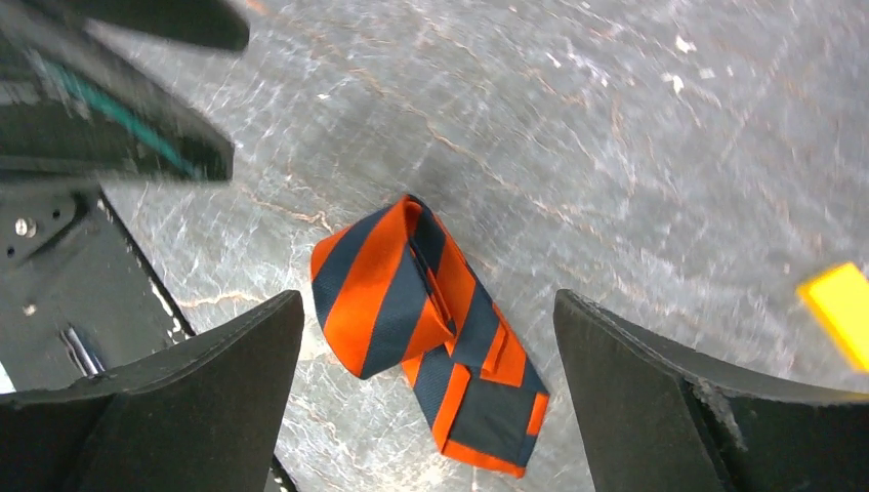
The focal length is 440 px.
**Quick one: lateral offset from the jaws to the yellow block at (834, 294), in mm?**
210 millimeters to the right, roughly.

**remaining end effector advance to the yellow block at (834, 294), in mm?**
About 43 millimeters along the axis.

